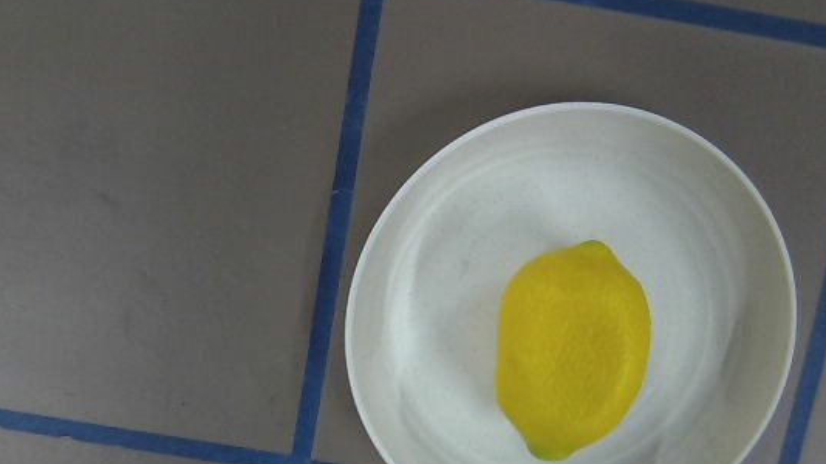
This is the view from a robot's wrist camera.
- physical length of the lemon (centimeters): 8.5
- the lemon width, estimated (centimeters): 5.9
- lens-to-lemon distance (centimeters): 28.2
